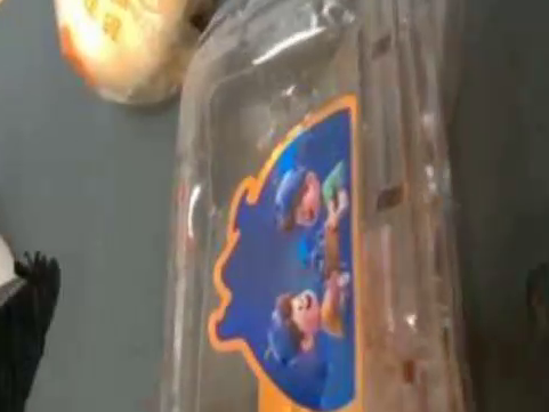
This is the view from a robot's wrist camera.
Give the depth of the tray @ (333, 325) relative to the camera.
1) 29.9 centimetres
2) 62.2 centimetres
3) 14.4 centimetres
3
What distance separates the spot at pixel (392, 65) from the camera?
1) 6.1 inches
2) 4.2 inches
1
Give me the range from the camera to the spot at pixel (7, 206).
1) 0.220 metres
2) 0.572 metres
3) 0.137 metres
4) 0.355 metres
4
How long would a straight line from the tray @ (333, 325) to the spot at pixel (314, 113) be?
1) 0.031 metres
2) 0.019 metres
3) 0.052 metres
3
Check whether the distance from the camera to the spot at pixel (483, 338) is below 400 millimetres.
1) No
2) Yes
2
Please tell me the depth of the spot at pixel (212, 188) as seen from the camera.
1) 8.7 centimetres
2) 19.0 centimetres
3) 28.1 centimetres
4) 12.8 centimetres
2
